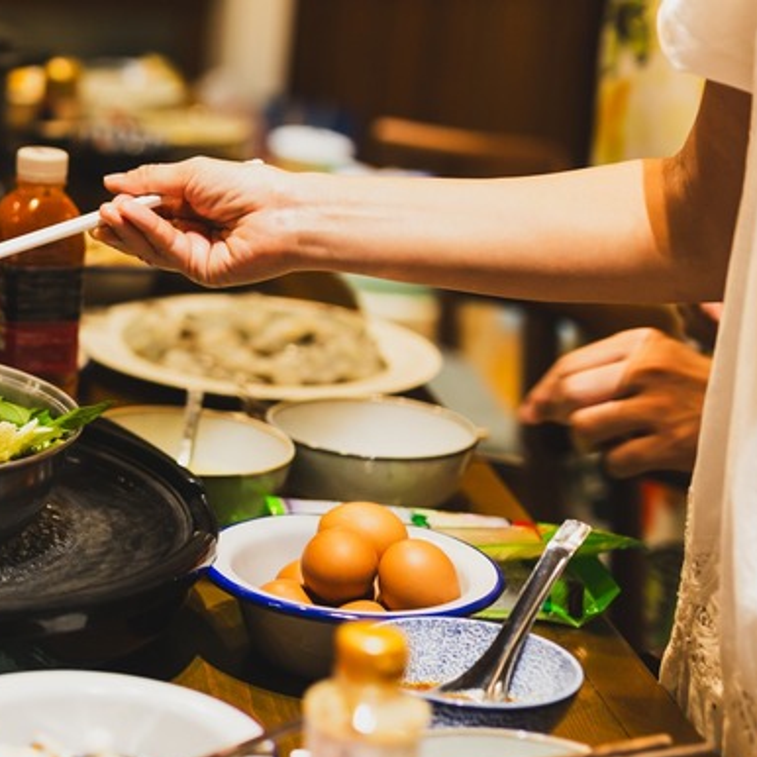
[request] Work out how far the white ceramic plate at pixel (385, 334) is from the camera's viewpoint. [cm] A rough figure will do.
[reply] Around 211 centimeters
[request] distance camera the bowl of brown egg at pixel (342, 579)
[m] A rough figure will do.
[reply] Around 1.50 meters
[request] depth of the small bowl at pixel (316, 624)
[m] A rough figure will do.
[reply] Around 1.44 meters
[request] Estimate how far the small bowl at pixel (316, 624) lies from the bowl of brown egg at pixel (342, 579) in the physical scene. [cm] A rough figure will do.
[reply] Around 6 centimeters
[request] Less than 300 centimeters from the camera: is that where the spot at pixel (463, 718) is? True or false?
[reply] True
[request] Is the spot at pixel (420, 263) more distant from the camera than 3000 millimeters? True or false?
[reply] False
